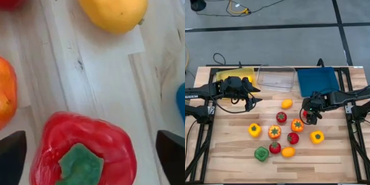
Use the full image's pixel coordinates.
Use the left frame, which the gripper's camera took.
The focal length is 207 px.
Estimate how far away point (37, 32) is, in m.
0.205
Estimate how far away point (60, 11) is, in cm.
20.9
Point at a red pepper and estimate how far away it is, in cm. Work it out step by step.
Location: (83, 171)
Edges: (36, 152), (131, 184)
Size in pixels = sqrt((131 - 36)^2 + (184 - 152)^2) = 100 px
Actual size: about 6.5 cm
Distance from the camera = focal length * actual size / size in pixels = 207 * 6.5 / 100 = 13.5 cm
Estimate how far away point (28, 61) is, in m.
0.203
